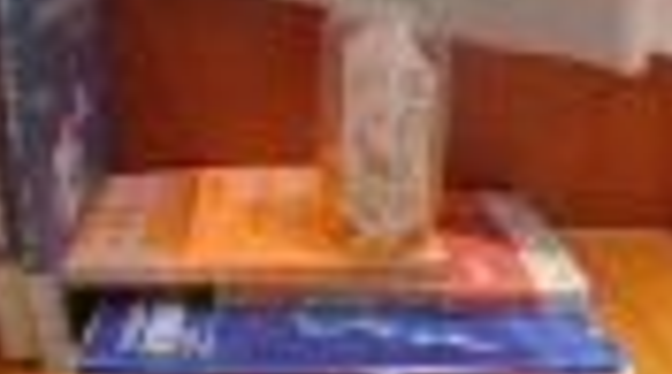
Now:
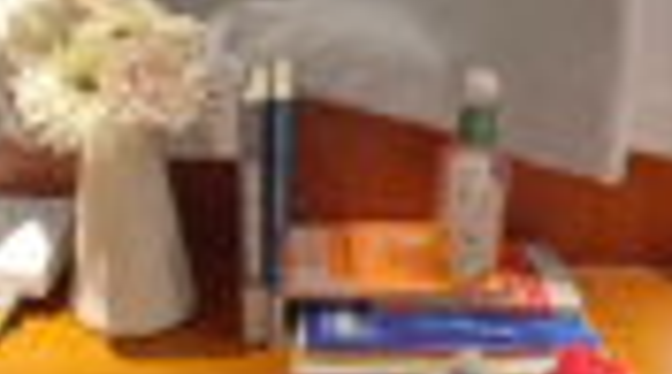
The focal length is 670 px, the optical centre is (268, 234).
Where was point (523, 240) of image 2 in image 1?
[480, 190]
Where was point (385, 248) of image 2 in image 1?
[249, 201]
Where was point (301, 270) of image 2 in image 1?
[100, 239]
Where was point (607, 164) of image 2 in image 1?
[623, 35]
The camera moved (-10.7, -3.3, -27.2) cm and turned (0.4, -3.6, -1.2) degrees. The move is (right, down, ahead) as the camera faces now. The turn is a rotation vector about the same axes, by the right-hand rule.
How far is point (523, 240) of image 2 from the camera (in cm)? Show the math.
Match in image 1: (480, 190)
Lens distortion: too large to triangulate
Estimated depth ≈ 74.5 cm
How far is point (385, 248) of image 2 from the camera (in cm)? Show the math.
Match in image 1: (249, 201)
Lens distortion: small
Without the rotation = (249, 201) rotated by (-0.4, 3.6, 1.2) degrees = (292, 206)
Disparity in x = 292 − 385 = -93 px
Pixels from centre = 292 − 268 = 24 px
Depth = (focal length × move right − pixels from centre × move ahead) ÷ disparity = (670 × (-10.7) − 24 × (-27.2)) ÷ (-93) = (-7169 − (-652.8)) ÷ (-93) = -6516.2 ÷ (-93) = 70.1 cm
